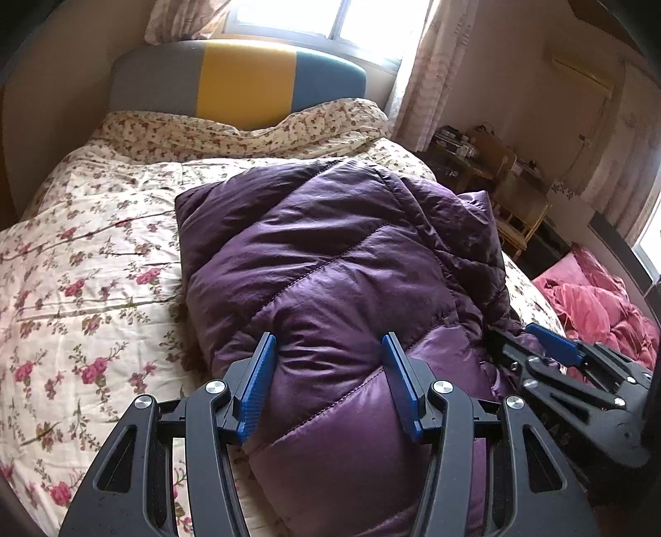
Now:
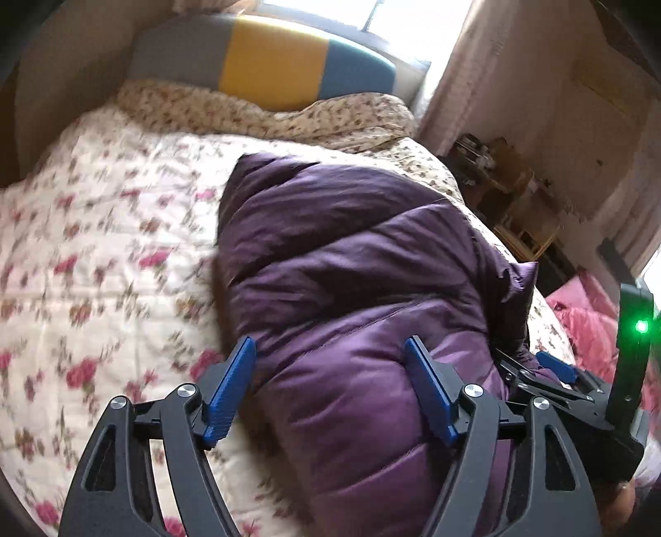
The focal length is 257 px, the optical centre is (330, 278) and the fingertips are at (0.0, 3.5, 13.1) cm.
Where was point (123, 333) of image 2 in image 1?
[127, 336]
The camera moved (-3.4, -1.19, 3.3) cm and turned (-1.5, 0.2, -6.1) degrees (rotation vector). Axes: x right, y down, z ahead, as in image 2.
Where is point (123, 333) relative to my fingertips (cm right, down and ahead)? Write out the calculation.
Same point in image 1: (127, 336)
Lens distortion: too large to triangulate
Depth ~ 13.0 cm
Right of the camera ~ -14.1 cm
Down from the camera ~ 3.8 cm
From the fingertips = (right, down, depth) - fingertips = (-14.1, 3.8, 13.0) - (0.0, 3.5, 13.1) = (-14.1, 0.3, -0.1) cm
Would the fingertips close on that exact spot? no
